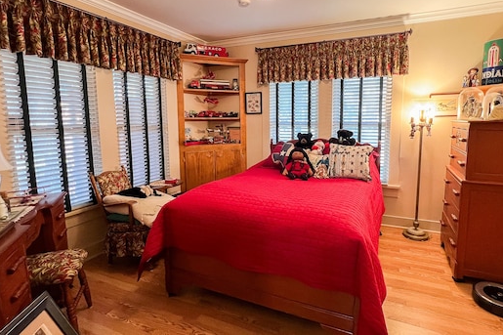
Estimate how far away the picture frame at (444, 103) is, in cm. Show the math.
Endpoints: (428, 97), (459, 97)
Physical size ≈ 35.5 cm
Size in the image = 459 − 428 = 31 px
Focal length ≈ 280 px
Depth = focal length × physical size / size in the image = 280 × 35.5 / 31 = 320.6 cm
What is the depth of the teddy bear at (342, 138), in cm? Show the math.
Endpoints: (329, 139), (356, 142)
Physical size ≈ 31.8 cm
Size in the image = √((356 − 329)² + (142 − 139)²) = 27 px
Depth = focal length × physical size / size in the image = 280 × 31.8 / 27 = 329.8 cm
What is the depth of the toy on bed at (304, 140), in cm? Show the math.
Endpoints: (294, 143), (313, 142)
Physical size ≈ 23.2 cm
Size in the image = √((313 − 294)² + (143 − 142)²) = 19 px
Depth = focal length × physical size / size in the image = 280 × 23.2 / 19 = 341.9 cm
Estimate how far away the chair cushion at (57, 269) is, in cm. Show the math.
Endpoints: (27, 266), (87, 257)
Physical size ≈ 39.4 cm
Size in the image = √((87 − 27)² + (266 − 257)²) = 61 px
Depth = focal length × physical size / size in the image = 280 × 39.4 / 61 = 180.9 cm
